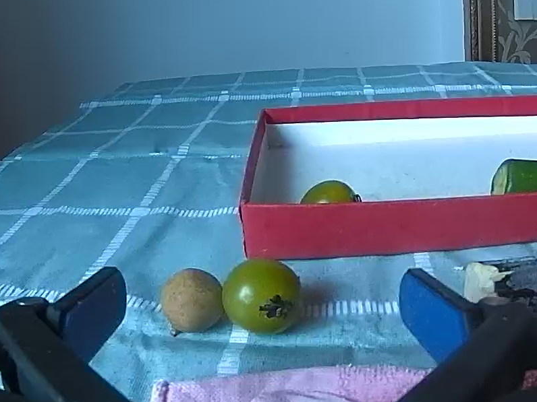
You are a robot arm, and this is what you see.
Suppose two copies of the cloth @ x=76, y=191 slid sideways at the same speed in opposite directions. Which way, right or left, is the one that exits the photo first going? -> Left
Does the part of the tray @ x=413, y=228 fall inside the left half of the frame? -> No
Would the part of the tray @ x=413, y=228 be in the half of this photo touching the neighbouring image if the neighbour went on the left? -> No
Suppose the arm on whichever side of the frame is closer handles the cloth @ x=76, y=191. Is that the left-side arm? -> Yes
